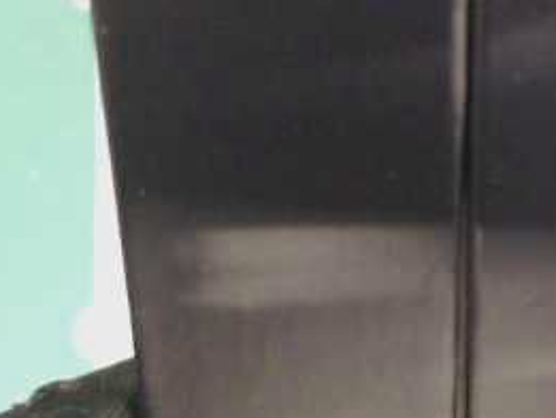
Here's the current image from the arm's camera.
The direct distance between the box at (412, 220) and pixel (380, 84) works out to 1.3 cm.
Out of pixel (412, 231) and pixel (39, 84), closest to the camera is pixel (412, 231).
The straight-line distance between pixel (265, 378) and pixel (160, 342) is 1.0 cm.
The box at (412, 220) appears at a camera distance of 11.7 cm.
Pixel (160, 342) is at a depth of 12.6 cm.
In the real scene, pixel (39, 84) and pixel (482, 28) are separated by 37.5 cm, point to point.
A straight line from pixel (412, 231) to pixel (531, 372) would be 1.8 cm long.
